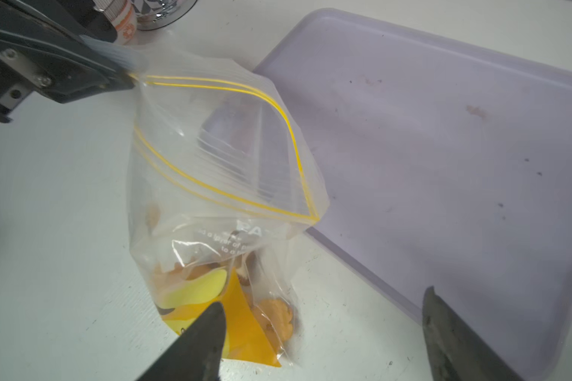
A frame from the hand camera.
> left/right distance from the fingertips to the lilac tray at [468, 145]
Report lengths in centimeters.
Right by 16.5 centimeters
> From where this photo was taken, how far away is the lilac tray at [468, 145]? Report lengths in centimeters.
About 25.2 centimeters
